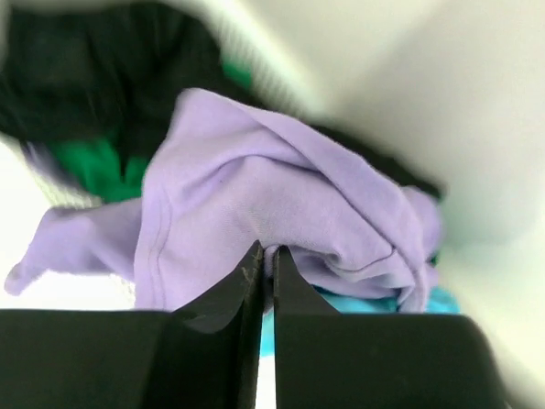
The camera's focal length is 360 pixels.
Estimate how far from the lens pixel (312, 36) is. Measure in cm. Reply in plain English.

About 30.8 centimetres.

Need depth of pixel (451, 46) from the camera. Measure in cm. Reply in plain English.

21.1 centimetres, roughly.

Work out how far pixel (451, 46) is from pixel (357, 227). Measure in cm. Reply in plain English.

Estimated: 13.6 centimetres.

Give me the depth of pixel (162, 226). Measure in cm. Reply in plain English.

Depth: 17.4 centimetres.

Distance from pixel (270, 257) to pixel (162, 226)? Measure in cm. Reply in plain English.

Just about 7.0 centimetres.

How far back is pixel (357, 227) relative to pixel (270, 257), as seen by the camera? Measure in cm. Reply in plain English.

It's 3.3 centimetres deeper.

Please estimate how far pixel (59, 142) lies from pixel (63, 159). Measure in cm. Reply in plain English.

About 1.7 centimetres.

